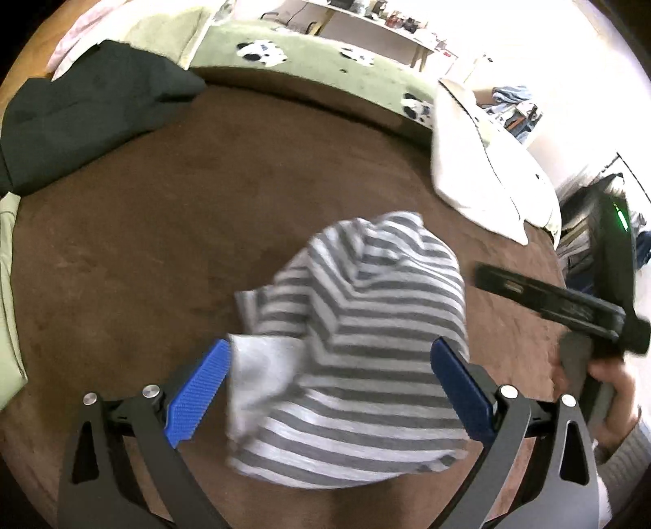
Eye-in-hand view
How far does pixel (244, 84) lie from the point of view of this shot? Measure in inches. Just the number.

17

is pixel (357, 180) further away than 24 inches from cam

no

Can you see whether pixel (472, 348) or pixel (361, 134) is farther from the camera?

pixel (361, 134)

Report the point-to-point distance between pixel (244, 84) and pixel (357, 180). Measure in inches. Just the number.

14

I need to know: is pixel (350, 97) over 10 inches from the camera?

yes

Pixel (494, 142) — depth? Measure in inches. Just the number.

20

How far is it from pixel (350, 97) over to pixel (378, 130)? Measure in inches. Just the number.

4

